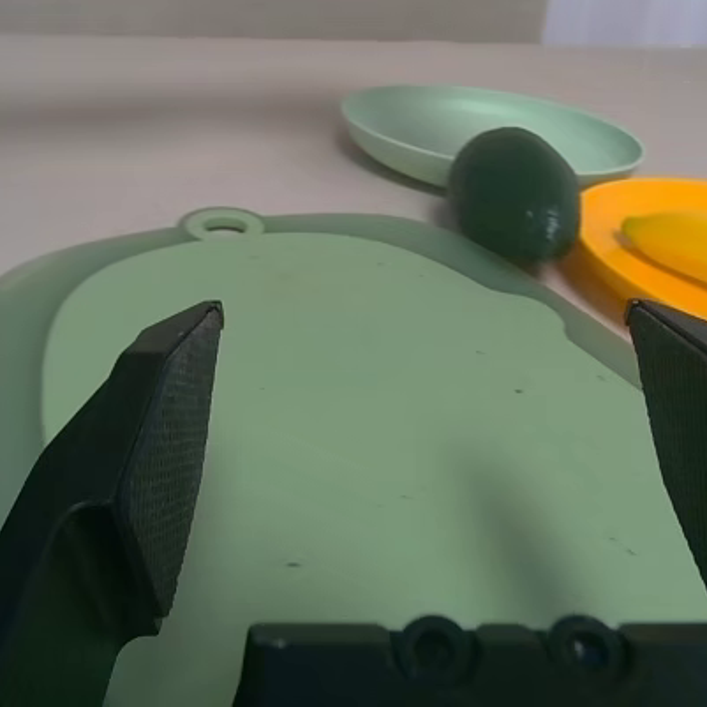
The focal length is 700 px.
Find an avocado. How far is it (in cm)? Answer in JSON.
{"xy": [512, 187], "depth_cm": 29.6}
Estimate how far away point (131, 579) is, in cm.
8.3
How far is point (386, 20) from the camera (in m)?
1.019
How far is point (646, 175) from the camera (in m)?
0.433
